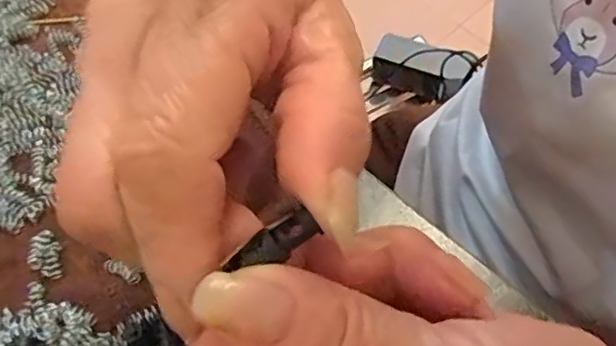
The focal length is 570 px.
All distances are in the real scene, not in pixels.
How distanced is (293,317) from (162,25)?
0.223ft

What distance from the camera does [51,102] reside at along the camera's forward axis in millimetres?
249

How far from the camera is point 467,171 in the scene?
0.350 m

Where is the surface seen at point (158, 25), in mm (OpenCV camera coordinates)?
(-32, -32, 123)

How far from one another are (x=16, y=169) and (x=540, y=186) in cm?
23.1

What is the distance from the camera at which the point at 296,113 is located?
13.4cm

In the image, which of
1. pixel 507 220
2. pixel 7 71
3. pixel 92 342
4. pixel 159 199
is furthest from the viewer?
pixel 507 220

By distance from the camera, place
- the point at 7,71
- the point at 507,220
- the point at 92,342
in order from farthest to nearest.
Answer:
1. the point at 507,220
2. the point at 7,71
3. the point at 92,342

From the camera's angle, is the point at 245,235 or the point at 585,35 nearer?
the point at 245,235

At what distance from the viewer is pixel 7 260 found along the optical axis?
0.717 feet

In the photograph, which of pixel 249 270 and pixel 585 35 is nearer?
pixel 249 270

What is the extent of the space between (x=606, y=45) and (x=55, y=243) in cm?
21.2

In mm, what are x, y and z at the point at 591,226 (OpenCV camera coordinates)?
(120, 23, 242)

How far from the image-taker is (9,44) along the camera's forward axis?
268 mm

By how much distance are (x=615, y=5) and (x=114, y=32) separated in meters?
0.163

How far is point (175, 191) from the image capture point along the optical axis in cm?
11.5

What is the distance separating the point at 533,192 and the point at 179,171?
21.0 centimetres

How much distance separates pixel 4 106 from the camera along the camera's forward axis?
0.249 metres

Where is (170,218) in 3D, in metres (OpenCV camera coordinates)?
(-0.028, 0.009, 0.118)

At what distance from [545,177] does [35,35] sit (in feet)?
0.814

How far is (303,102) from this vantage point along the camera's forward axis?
13.6 centimetres

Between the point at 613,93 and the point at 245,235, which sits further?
the point at 613,93

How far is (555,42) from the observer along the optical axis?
0.717ft
